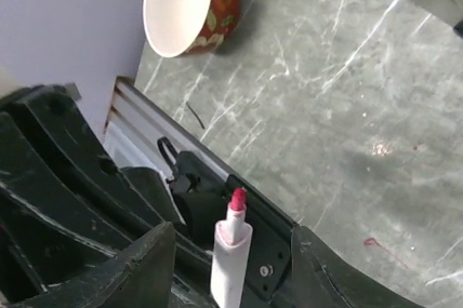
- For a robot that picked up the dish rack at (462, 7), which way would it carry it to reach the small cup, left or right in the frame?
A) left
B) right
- A
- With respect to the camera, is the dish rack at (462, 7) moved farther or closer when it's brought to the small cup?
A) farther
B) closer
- A
